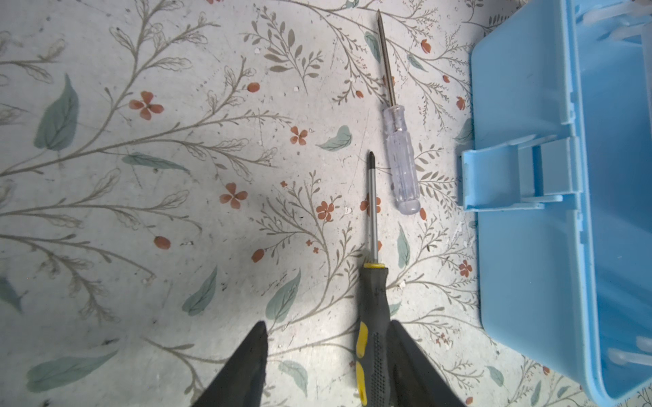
the black-and-yellow screwdriver forward offset from the jaw tips along the gripper's axis: 17 mm
the black-and-yellow screwdriver L/R of the gripper: Right
EE vertical move in image to aim at the black-and-yellow screwdriver: Down
